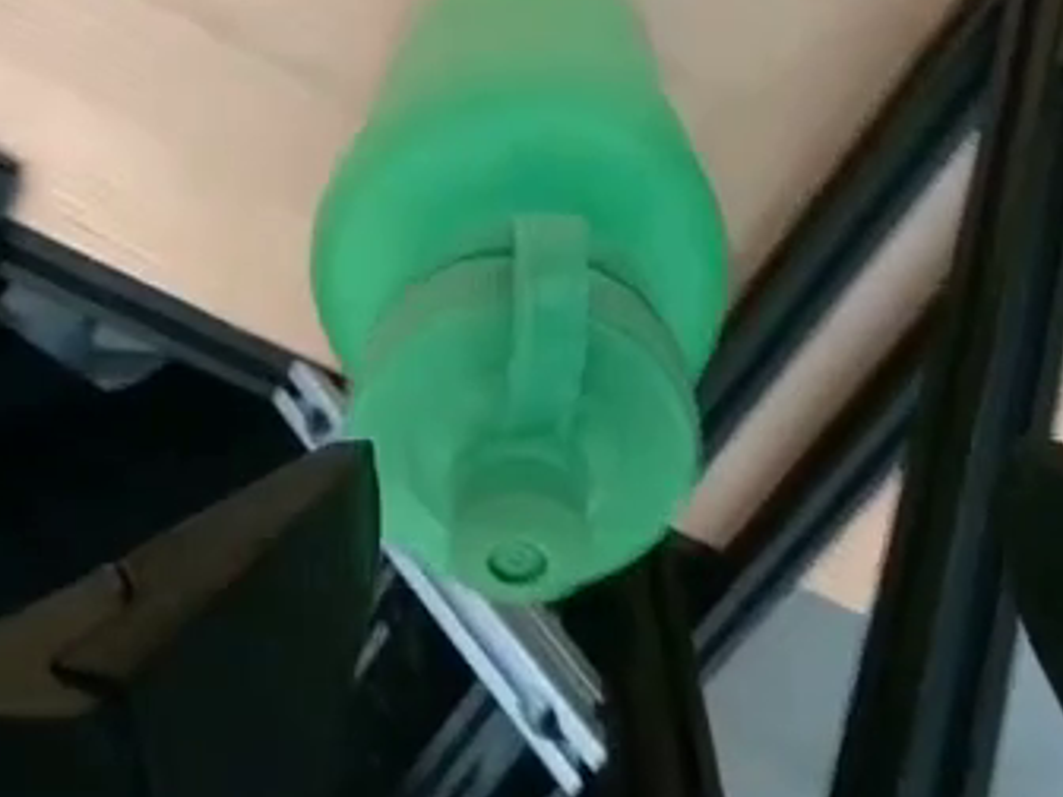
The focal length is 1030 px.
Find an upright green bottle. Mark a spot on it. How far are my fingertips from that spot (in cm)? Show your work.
Where the fingertips would meet: pixel (683, 472), depth ≈ 10.9 cm
Upright green bottle: pixel (514, 270), depth ≈ 12.4 cm
Forward = object depth - fingertip depth = 12.4 - 10.9 = 1.5 cm
Right of the fingertips ≈ -1.9 cm
Down from the fingertips ≈ -2.2 cm
Distance = sqrt(forward^2 + right^2 + down^2) = sqrt(1.5^2 + (-1.9)^2 + (-2.2)^2) = 3.3 cm
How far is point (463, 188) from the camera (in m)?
0.162
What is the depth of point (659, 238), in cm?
16.9
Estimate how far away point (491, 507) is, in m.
0.112
